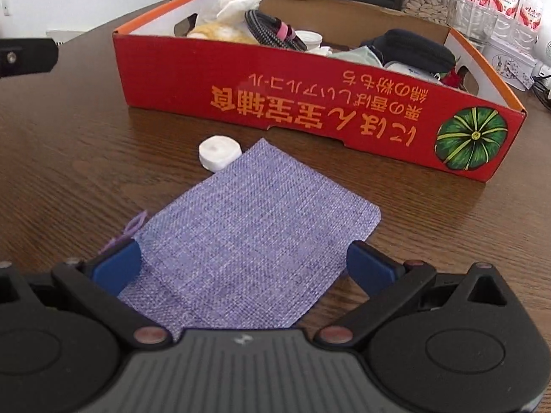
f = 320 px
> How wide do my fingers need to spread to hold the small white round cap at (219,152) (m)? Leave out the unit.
0.029
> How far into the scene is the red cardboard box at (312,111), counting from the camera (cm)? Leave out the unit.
21.8
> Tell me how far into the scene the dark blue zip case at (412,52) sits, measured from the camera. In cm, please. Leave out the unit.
23.2
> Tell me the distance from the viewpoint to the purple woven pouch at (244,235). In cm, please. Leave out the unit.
16.5
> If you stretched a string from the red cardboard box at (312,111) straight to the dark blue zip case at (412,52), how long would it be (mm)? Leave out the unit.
115
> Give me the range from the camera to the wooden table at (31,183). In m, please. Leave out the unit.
0.197
